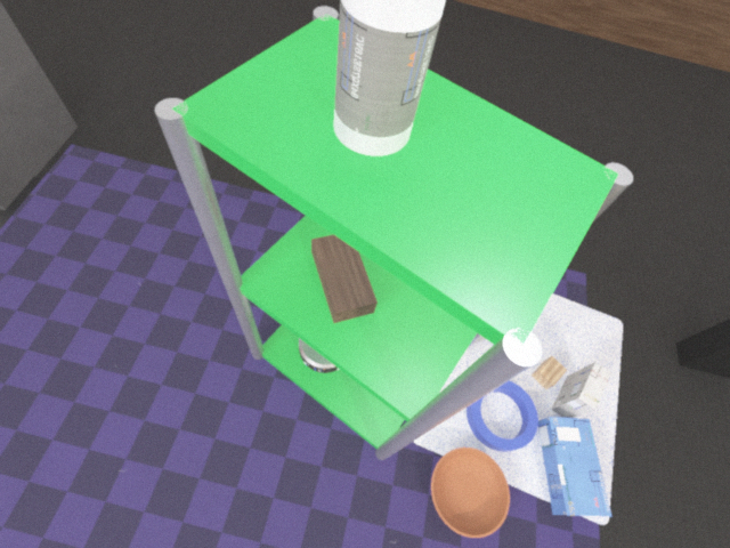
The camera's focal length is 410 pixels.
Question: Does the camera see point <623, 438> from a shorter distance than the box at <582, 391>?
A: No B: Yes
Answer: A

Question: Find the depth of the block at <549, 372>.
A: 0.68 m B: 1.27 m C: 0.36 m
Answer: A

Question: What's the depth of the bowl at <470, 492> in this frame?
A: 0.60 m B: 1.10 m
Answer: A

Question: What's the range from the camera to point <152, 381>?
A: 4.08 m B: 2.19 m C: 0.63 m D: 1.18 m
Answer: C

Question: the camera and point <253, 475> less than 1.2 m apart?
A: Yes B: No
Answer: A

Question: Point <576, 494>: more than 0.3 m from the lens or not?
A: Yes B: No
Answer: A

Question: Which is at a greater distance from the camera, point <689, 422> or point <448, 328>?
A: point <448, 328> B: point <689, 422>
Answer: B

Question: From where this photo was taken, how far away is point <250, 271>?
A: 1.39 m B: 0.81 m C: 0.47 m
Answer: C

